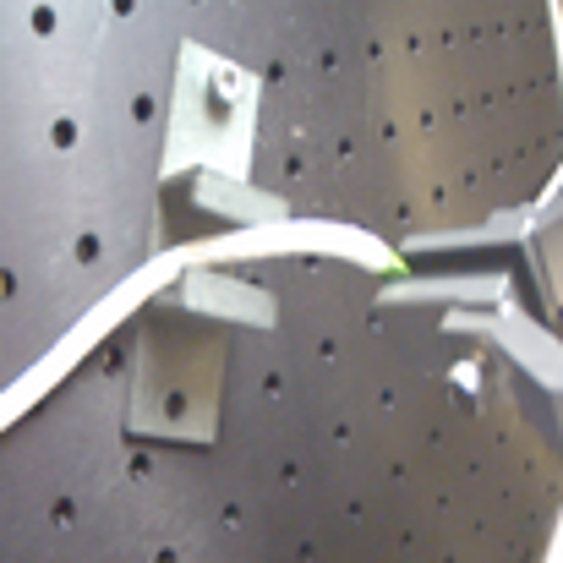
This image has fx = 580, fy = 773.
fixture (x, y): (204, 243)
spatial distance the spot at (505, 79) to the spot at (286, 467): 7 inches.
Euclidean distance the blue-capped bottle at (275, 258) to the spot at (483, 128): Not visible.
